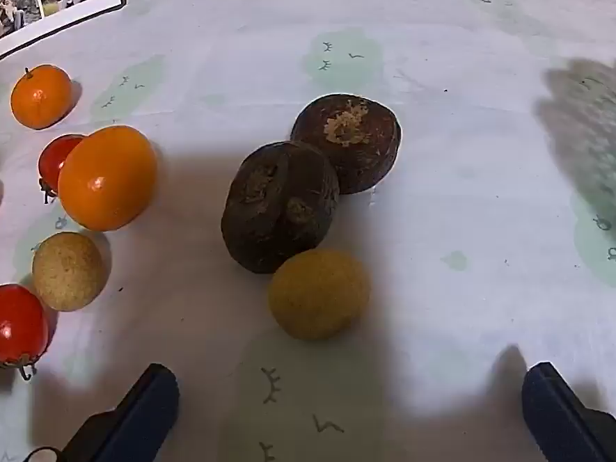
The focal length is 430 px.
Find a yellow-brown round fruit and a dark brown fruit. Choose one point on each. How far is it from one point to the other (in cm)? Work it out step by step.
Yellow-brown round fruit: pixel (317, 294), depth: about 11.1 cm
Dark brown fruit: pixel (282, 197), depth: about 12.0 cm
Offset across the image: about 2.8 cm
Depth offset = 12.0 - 11.1 = 0.9 cm
Distance = sqrt(offset across the image^2 + depth offset^2) = sqrt(2.8^2 + 0.9^2) = 2.9 cm
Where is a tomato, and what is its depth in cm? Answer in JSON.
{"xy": [12, 316], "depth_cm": 10.3}
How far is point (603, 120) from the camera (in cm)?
18.8
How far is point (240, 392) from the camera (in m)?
0.113
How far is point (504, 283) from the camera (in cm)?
13.2
